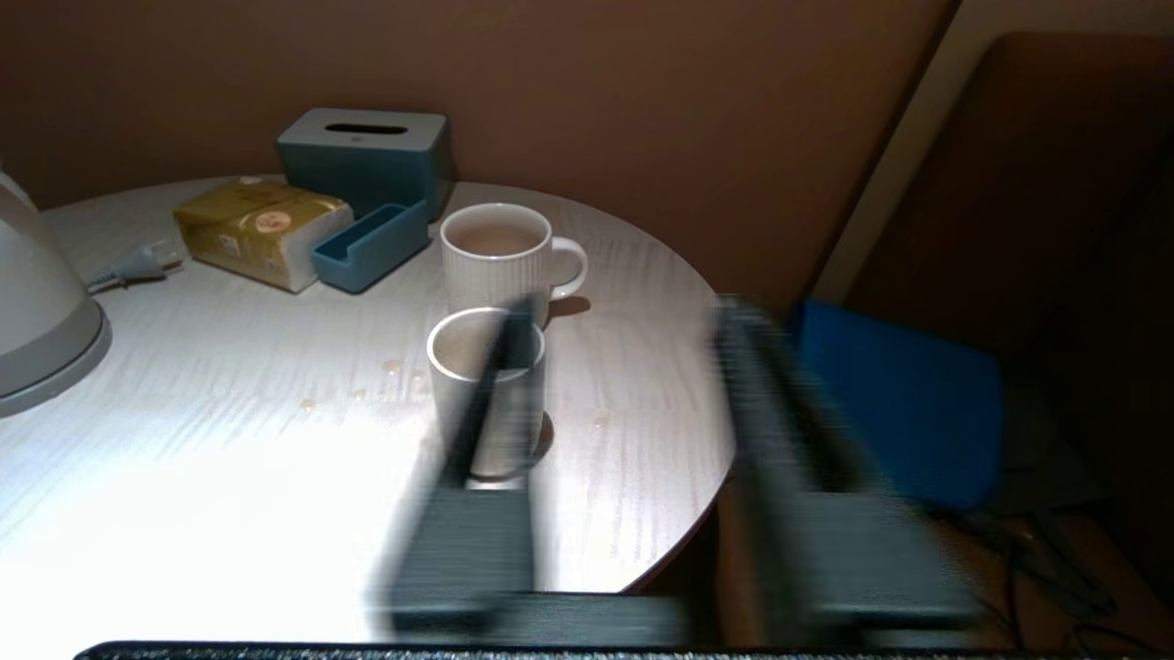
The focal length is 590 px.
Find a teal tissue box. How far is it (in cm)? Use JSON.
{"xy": [369, 157], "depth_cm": 63.3}
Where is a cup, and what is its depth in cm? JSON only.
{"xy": [499, 239], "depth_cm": 54.7}
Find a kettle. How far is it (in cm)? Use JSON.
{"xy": [55, 326], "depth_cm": 44.4}
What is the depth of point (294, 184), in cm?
65.6
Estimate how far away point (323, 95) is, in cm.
71.1
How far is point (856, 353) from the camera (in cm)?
81.0
